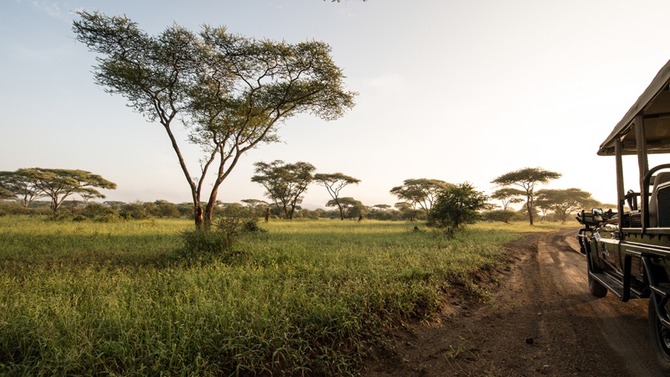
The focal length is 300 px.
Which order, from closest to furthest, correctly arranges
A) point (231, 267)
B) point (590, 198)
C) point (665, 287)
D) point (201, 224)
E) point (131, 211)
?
1. point (665, 287)
2. point (231, 267)
3. point (201, 224)
4. point (131, 211)
5. point (590, 198)

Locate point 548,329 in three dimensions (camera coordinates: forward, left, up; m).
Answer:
(4.14, -2.91, -1.93)

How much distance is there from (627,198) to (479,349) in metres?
3.31

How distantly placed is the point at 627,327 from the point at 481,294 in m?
2.05

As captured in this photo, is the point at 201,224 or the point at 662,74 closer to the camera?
the point at 662,74

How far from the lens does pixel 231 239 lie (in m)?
8.77

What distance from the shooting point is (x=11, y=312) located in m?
3.81

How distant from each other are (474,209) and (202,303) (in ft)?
49.7

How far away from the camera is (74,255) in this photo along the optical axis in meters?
8.23

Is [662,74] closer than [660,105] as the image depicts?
Yes

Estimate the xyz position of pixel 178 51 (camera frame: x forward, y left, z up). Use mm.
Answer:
(12984, 6692, 5867)

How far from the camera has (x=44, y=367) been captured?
108 inches

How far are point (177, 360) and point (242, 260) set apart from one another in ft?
15.9

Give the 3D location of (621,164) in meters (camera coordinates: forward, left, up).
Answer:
(4.73, -4.47, 0.37)

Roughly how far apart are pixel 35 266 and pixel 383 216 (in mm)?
52546

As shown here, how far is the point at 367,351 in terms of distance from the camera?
11.9 feet

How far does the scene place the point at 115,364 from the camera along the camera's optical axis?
287 cm

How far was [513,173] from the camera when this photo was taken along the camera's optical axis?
3559 centimetres

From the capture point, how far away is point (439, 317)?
4.69 m

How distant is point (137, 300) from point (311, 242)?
7.77 metres

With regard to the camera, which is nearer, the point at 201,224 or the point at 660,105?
the point at 660,105

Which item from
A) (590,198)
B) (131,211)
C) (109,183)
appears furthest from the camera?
(590,198)

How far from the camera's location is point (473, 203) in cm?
1625
